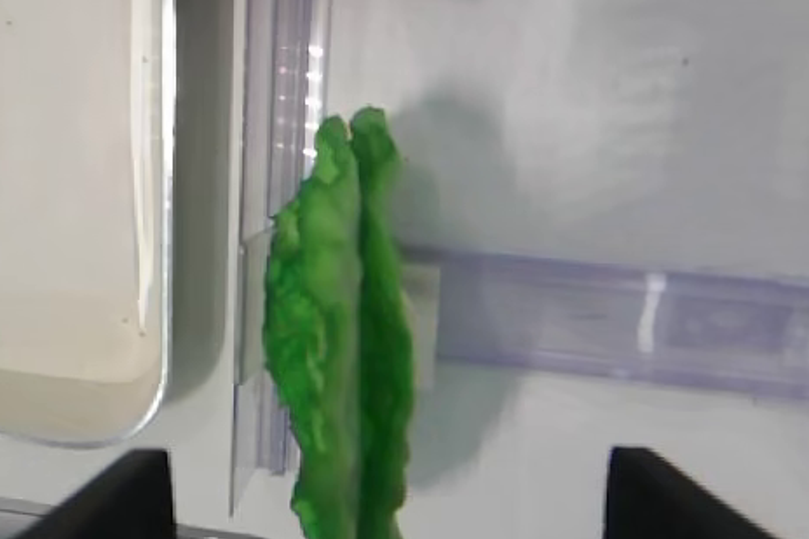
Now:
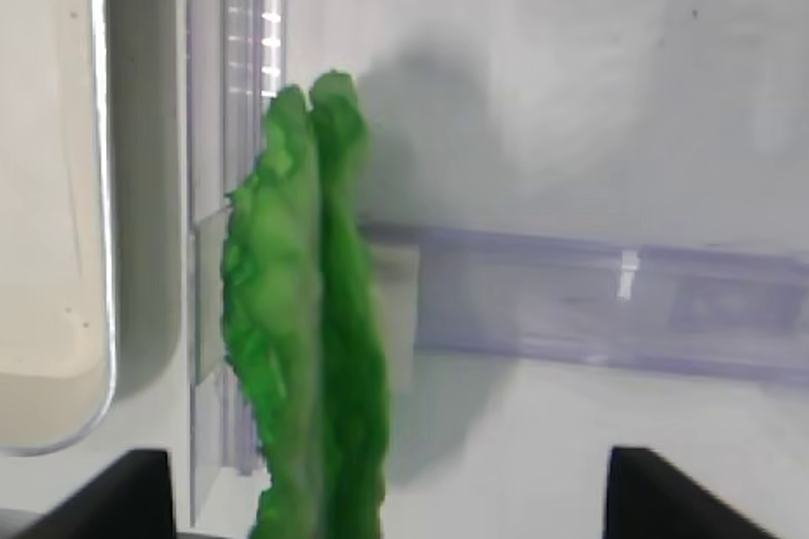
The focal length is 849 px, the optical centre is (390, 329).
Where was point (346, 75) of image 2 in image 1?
[380, 111]
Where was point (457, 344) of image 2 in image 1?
[475, 356]
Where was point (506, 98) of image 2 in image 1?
[520, 136]
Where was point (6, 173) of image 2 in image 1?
[78, 198]
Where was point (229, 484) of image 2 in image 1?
[262, 482]
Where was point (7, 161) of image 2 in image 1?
[80, 187]
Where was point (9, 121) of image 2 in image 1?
[84, 152]
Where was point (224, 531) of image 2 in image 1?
[257, 529]
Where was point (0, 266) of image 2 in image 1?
[69, 280]
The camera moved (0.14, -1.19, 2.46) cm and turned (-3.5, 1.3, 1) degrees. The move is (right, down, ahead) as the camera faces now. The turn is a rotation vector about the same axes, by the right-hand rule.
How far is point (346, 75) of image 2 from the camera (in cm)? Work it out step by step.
Same point in image 1: (380, 111)
Lens distortion: small
Without the rotation = (380, 111) rotated by (3.5, -1.3, -1) degrees = (356, 55)
Parallax in y = 55 - 75 = -20 px
Pixels from centre = 55 - 329 = -274 px
Depth = (focal length * move down - pixels from centre * move ahead) / parallax = (849 * (-1.19) - (-274) * 2.46) / (-20) = (-1010.31 - (-674.04)) / (-20) = -336.27 / (-20) = 16.8 cm
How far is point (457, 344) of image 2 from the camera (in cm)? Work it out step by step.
Same point in image 1: (475, 356)
Lens distortion: small
Without the rotation = (475, 356) rotated by (3.5, -1.3, -1) degrees = (456, 303)
Parallax in y = 303 - 344 = -41 px
Pixels from centre = 303 - 329 = -26 px
Depth = (focal length * move down - pixels from centre * move ahead) / parallax = (849 * (-1.19) - (-26) * 2.46) / (-41) = (-1010.31 - (-63.96)) / (-41) = -946.35 / (-41) = 23.1 cm
